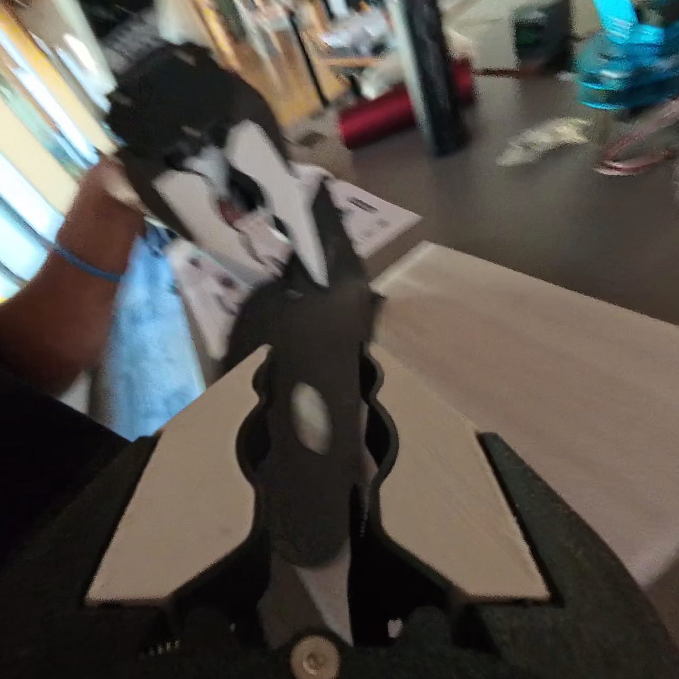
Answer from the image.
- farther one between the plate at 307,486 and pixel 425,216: pixel 425,216
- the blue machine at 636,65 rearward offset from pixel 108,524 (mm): 320
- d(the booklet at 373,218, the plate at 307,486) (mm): 401
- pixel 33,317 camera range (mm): 367
